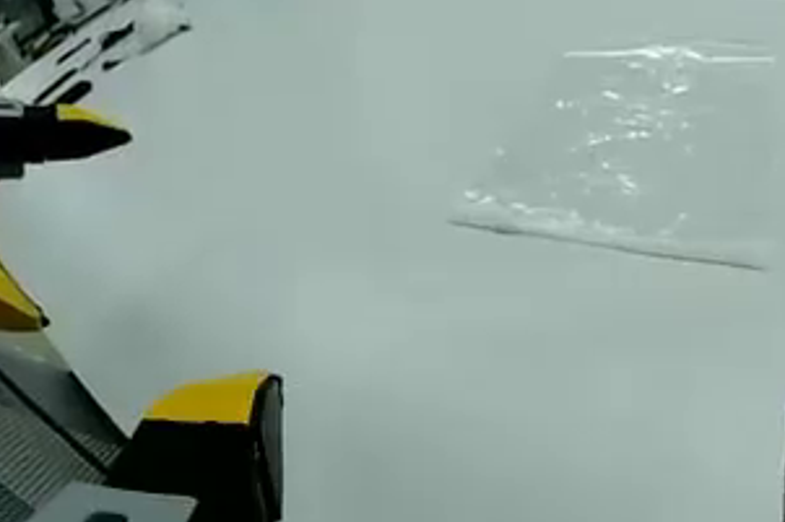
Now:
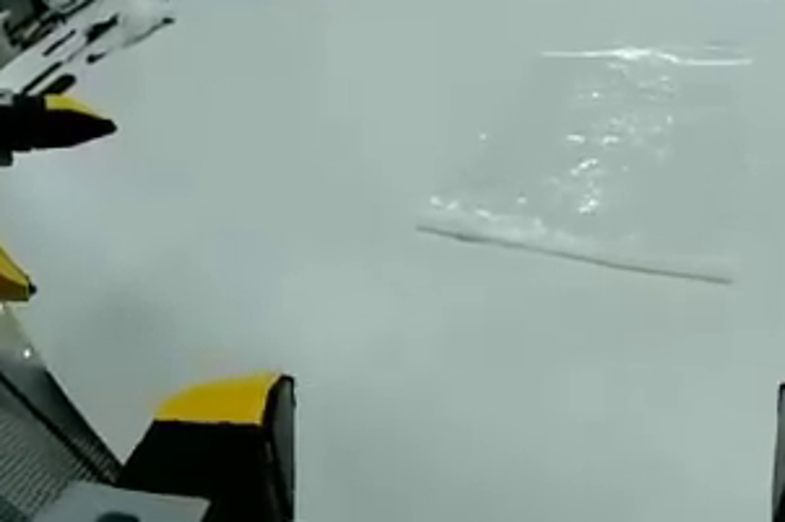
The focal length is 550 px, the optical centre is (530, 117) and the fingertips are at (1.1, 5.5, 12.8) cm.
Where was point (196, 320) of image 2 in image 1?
[212, 326]
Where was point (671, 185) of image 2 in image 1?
[699, 178]
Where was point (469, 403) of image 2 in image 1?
[500, 395]
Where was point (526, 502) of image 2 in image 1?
[555, 494]
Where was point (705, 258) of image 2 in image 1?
[735, 244]
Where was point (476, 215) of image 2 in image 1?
[511, 208]
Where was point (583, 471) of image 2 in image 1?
[612, 461]
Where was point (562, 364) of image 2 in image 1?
[598, 353]
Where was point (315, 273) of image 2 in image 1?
[338, 274]
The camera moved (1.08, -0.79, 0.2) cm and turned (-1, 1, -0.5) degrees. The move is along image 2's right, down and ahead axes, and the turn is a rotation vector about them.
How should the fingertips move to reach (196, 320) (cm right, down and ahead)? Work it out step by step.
Match in image 1: (212, 326)
Lens distortion: too large to triangulate
Depth ≈ 25.5 cm
Right of the camera ≈ -19.0 cm
Down from the camera ≈ 11.6 cm
Offset = (right, down, depth) - fingertips = (-19.0, 11.6, 25.5) - (1.1, 5.5, 12.8) = (-20.1, 6.1, 12.7) cm
Between the fingers? no
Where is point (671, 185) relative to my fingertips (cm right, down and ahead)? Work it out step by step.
Match in image 1: (699, 178)
Lens distortion: too large to triangulate
Depth ≈ 30.1 cm
Right of the camera ≈ 8.0 cm
Down from the camera ≈ 3.8 cm
Offset = (right, down, depth) - fingertips = (8.0, 3.8, 30.1) - (1.1, 5.5, 12.8) = (6.9, -1.7, 17.3) cm
Between the fingers? no
